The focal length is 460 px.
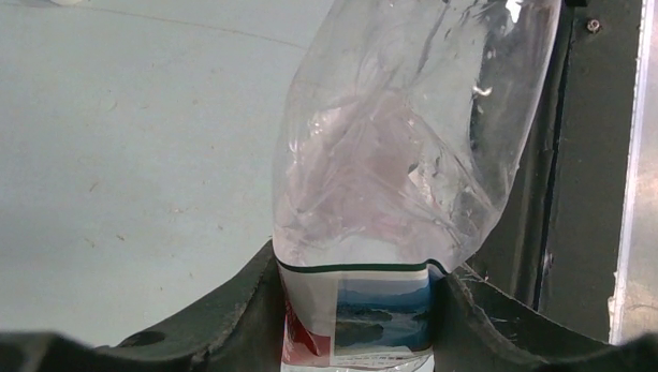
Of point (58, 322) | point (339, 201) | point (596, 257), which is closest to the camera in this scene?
point (339, 201)

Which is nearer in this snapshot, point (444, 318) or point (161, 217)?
point (444, 318)

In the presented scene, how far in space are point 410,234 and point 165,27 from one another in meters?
0.28

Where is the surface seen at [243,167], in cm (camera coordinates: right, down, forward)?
(-5.7, -1.2, 31.7)

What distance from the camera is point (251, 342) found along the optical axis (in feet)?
0.29

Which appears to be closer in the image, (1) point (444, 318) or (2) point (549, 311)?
(1) point (444, 318)

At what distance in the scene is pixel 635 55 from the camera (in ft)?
1.12

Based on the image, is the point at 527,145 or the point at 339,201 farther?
the point at 527,145

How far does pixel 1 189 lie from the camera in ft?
1.01

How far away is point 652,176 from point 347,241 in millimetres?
334

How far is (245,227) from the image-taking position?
31.2 cm

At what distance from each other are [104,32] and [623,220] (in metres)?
0.39

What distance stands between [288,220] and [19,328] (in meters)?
0.28

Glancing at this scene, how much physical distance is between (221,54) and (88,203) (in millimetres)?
131

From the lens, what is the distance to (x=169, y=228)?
0.31 m

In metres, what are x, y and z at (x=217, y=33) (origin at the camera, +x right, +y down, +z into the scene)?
(-0.076, -0.105, 0.327)

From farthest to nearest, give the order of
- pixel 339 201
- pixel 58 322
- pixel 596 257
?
pixel 596 257 → pixel 58 322 → pixel 339 201

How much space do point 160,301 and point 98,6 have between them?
201mm

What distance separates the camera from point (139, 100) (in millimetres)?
318

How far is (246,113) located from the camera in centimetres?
32.2

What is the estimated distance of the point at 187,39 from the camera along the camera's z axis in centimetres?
32.5

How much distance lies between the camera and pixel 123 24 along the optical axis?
32.4 cm

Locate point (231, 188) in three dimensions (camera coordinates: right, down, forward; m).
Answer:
(-0.064, 0.002, 0.315)
